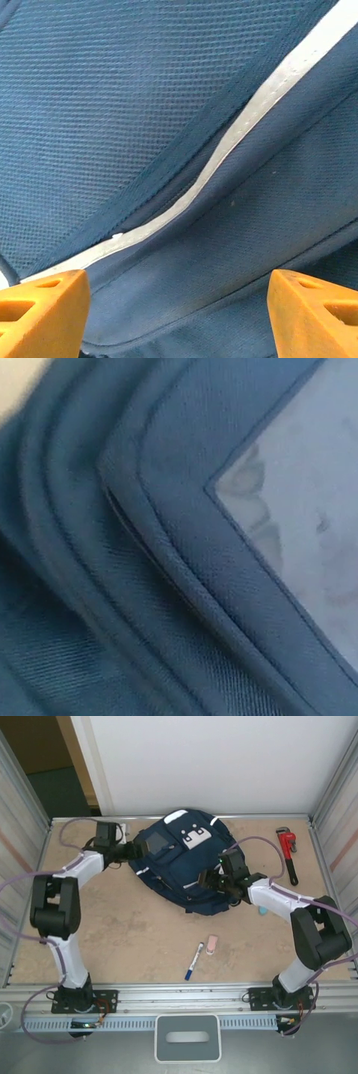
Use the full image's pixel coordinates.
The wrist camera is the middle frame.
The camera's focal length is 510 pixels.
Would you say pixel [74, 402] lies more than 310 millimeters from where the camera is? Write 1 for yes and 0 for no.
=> 0
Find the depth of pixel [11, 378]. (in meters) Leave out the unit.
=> 0.199
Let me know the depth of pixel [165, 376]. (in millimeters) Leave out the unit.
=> 128
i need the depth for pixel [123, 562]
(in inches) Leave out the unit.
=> 4.8
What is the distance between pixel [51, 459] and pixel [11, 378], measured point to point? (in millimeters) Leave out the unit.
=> 94
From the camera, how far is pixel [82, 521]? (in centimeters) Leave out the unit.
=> 12.0
